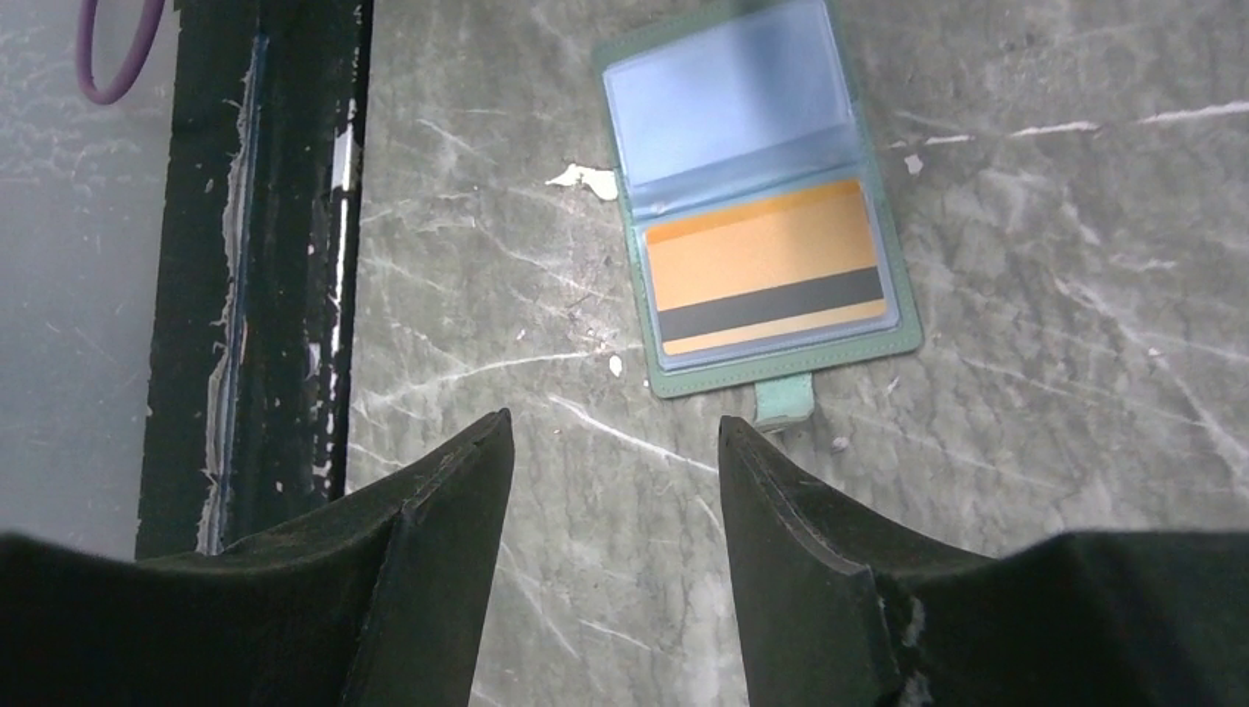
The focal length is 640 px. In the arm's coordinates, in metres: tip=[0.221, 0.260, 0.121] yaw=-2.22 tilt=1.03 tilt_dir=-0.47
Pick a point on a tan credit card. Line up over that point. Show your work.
Tan credit card: at (765, 271)
Spot straight below the gripper: (702, 433)
Gap right in the picture ≈ 0.027 m
Gap up in the picture ≈ 0.062 m
Picture right, in the arm's axes = (cos(yaw), sin(yaw)) = (cos(-2.22), sin(-2.22)) = (-0.605, -0.797)
Picture up, in the arm's axes = (-sin(yaw), cos(yaw)) = (0.797, -0.605)
Move = gap right × picture right + gap up × picture up = 0.027 × (-0.605, -0.797) + 0.062 × (0.797, -0.605) = (0.033, -0.059) m
New position = tip + move = (0.221, 0.260) + (0.033, -0.059) = (0.254, 0.201) m
Length of the move = √(0.033² + (-0.059)²) = 0.068 m
Lined up already (within 0.02 m)? 0.068 ≥ 0.02, so no
